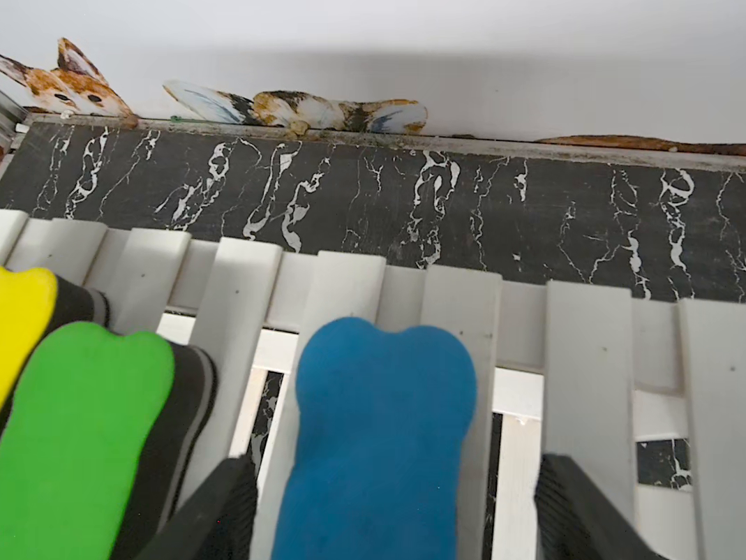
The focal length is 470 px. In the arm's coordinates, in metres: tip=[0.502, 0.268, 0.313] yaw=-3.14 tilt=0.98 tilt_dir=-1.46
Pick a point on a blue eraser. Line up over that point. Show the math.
Blue eraser: pixel (379, 440)
Spot straight below the gripper: (421, 484)
Error right in the image ≈ -0.009 m
Error up in the image ≈ 0.008 m
Image right, in the arm's axes = (cos(yaw), sin(yaw)) = (cos(-3.14), sin(-3.14)) = (-1.000, -0.002)
Image up, in the arm's axes = (-sin(yaw), cos(yaw)) = (0.002, -1.000)
Move = error right · image right + error up · image up = -0.009 · (-1.000, -0.002) + 0.008 · (0.002, -1.000) = (0.009, -0.008) m
New position = tip + move = (0.502, 0.268) + (0.009, -0.008) = (0.511, 0.260) m
Length of the move = √(0.009² + (-0.008)²) = 0.012 m
Lined up before the move (within 0.02 m)? 0.012 < 0.02, so yes
